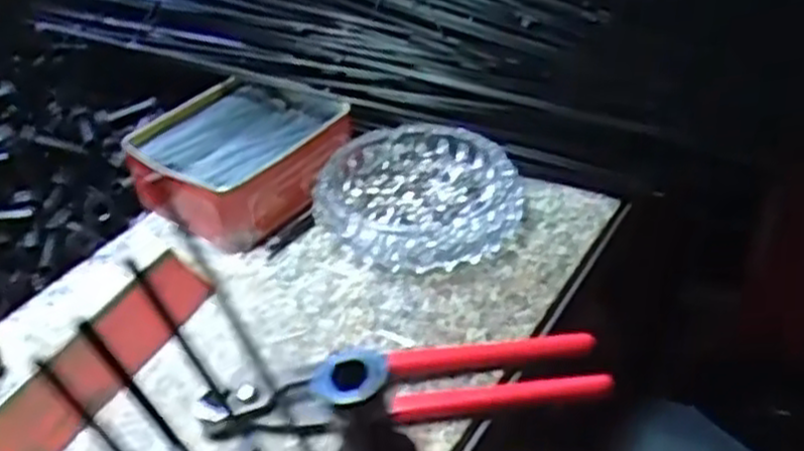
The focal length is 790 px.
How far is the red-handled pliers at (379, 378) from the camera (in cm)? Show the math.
Edge pixels: (200, 407), (611, 375)
Real size across the line of sight: about 20.1 cm
Size in pixels = sqrt((611 - 200)^2 + (407 - 375)^2) = 412 px
Depth = focal length * real size / size in pixels = 790 * 20.1 / 412 = 38.5 cm
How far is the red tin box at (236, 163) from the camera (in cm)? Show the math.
Edge pixels: (121, 142), (348, 140)
Real size across the line of sight: about 14.7 cm
Size in pixels = sqrt((348 - 121)^2 + (142 - 140)^2) = 227 px
Depth = focal length * real size / size in pixels = 790 * 14.7 / 227 = 51.2 cm
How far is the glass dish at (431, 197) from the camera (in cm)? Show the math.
Edge pixels: (312, 197), (525, 199)
Real size across the line of sight: about 13.0 cm
Size in pixels = sqrt((525 - 312)^2 + (199 - 197)^2) = 213 px
Depth = focal length * real size / size in pixels = 790 * 13.0 / 213 = 48.2 cm
